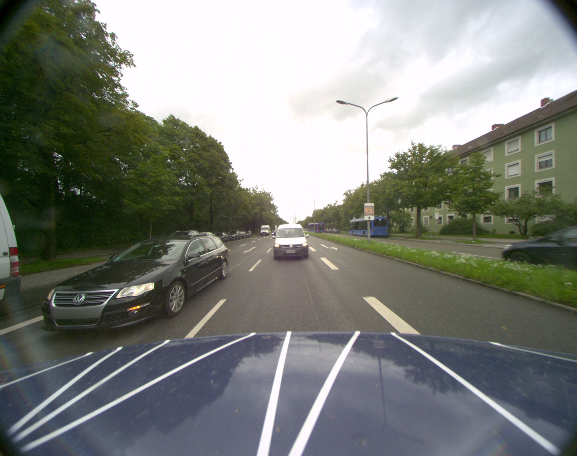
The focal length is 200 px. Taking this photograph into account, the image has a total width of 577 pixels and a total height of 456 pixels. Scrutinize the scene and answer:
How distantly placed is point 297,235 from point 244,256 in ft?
12.3

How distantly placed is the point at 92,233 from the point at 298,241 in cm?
1888

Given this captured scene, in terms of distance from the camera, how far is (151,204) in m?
16.0

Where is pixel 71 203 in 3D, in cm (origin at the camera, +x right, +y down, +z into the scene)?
(-1851, -227, 1716)

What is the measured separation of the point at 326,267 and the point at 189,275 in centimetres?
563

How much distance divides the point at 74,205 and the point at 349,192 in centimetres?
4799

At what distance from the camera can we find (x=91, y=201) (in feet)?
56.8

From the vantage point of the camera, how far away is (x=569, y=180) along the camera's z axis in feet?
66.2

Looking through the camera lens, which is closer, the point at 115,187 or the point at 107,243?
the point at 115,187

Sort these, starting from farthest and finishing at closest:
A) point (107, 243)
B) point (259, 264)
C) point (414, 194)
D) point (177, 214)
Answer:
point (177, 214), point (414, 194), point (107, 243), point (259, 264)

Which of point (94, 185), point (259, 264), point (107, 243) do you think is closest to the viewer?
point (259, 264)

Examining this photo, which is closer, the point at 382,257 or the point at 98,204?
the point at 382,257

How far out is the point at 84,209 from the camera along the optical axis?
1732 centimetres

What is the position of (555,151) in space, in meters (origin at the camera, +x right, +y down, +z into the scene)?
(27.85, -8.29, 21.25)

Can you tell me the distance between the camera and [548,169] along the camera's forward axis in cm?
2182

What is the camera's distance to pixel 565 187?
20515mm

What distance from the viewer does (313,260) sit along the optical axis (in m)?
10.5

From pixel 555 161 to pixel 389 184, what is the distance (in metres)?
15.7

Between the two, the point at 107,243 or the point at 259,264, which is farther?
the point at 107,243

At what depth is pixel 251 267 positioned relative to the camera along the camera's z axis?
29.3 ft

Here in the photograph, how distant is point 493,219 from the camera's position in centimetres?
2779

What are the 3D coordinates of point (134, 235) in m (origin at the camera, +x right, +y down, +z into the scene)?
(-18.03, 0.59, 23.52)

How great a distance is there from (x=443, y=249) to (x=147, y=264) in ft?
56.8
